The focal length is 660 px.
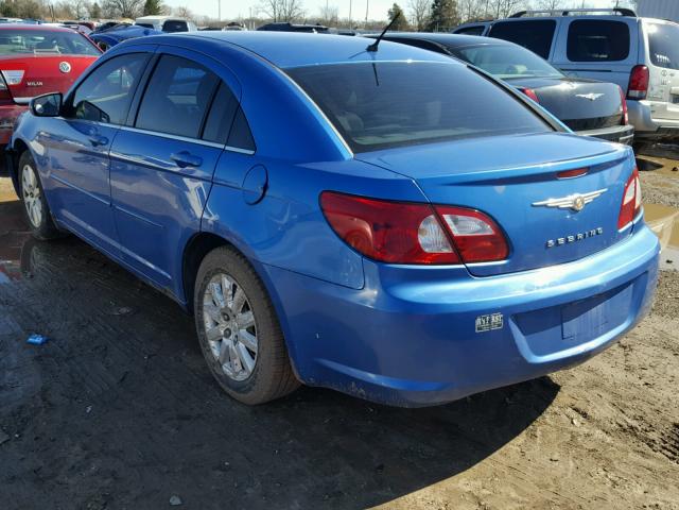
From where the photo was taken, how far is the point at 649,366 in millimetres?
3586

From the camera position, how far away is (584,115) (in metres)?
6.62

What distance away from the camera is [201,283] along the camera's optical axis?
10.7 feet

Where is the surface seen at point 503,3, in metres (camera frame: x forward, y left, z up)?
(52.25, -12.89, 19.73)

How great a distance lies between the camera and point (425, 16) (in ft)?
188

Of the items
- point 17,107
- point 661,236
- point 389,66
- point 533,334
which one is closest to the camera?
point 533,334

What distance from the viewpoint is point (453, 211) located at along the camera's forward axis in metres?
2.39

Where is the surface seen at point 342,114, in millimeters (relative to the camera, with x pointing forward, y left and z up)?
(2895, -12, 612)

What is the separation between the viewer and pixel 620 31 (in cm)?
870

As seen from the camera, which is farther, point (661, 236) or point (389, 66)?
point (661, 236)

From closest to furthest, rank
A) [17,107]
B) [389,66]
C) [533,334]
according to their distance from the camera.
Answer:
1. [533,334]
2. [389,66]
3. [17,107]

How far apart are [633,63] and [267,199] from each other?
7317 millimetres

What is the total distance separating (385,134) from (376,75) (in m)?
0.50

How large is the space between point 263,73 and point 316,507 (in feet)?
6.18

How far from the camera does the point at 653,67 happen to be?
27.6ft

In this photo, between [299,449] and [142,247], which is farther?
[142,247]

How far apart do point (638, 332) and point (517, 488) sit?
1831 mm

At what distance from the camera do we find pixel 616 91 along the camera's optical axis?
6902 mm

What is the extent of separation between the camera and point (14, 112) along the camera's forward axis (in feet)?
23.9

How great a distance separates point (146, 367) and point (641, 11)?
31.2 metres

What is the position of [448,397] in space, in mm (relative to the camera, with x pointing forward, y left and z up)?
(2480, -406, -533)

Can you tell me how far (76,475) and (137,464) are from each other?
0.76 feet
